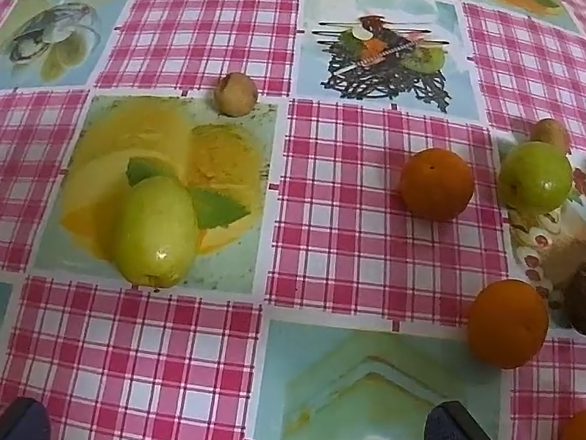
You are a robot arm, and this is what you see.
the green fruit near 154,253 maximum length: 48 mm
the green fruit near 154,253 grasp width: 34 mm
the orange near 509,313 depth estimate: 158 mm
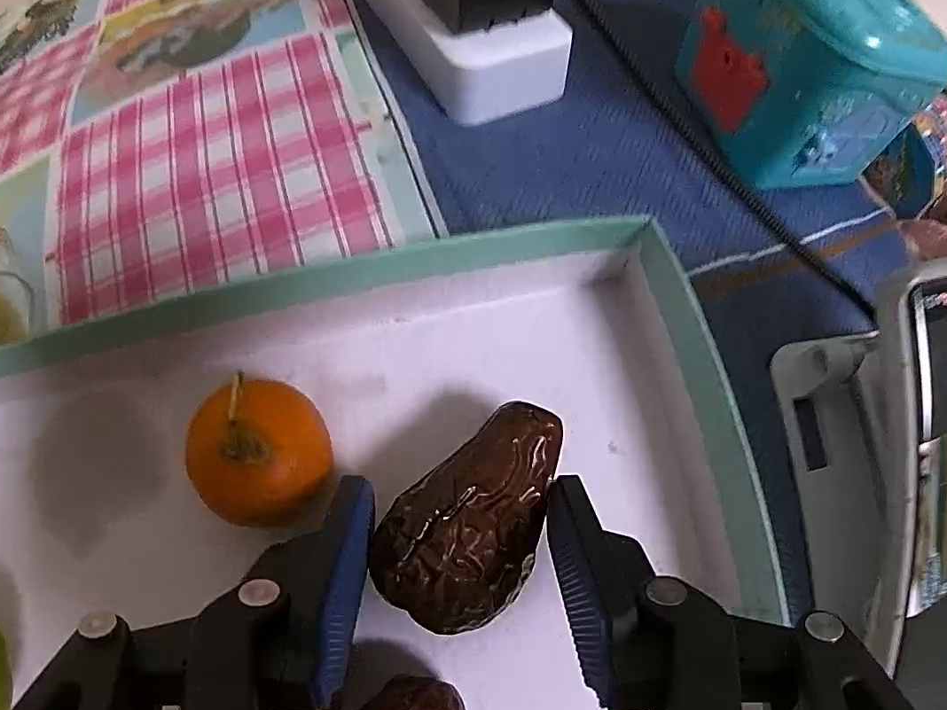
the dark wrinkled date near 455,544 grasp width: 28 mm
the tangerine near 258,440 depth estimate: 109 mm
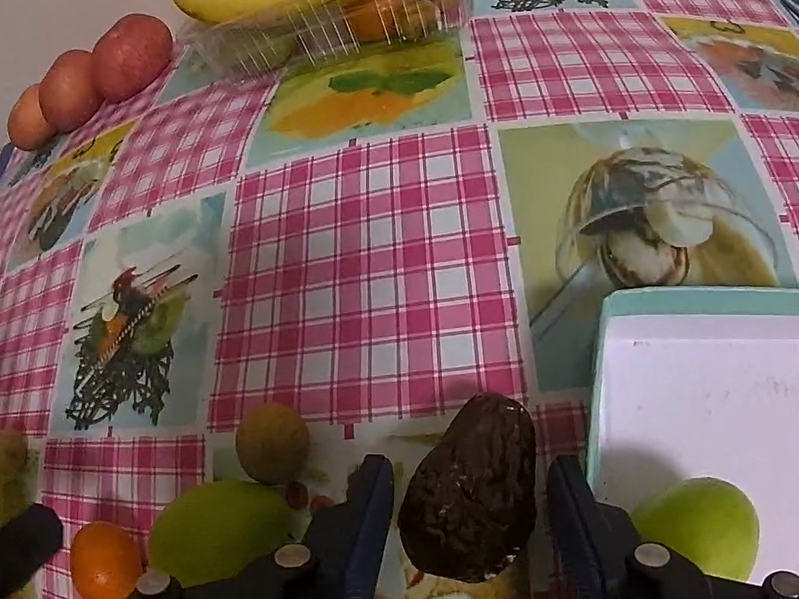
the dark wrinkled fruit near 466,521 grasp width: 33 mm
the green apple near 704,521 depth estimate: 95 mm
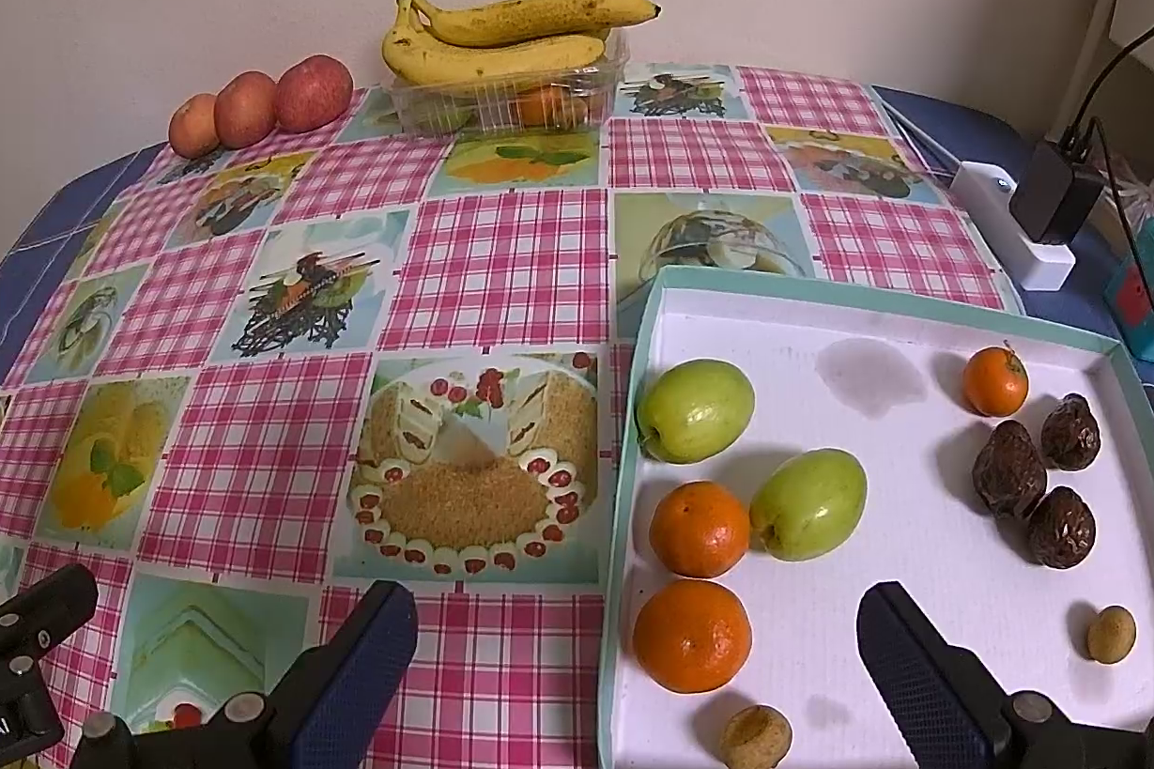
the large orange near 690,641 grasp width: 37 mm
the tray near 894,353 depth estimate: 273 mm
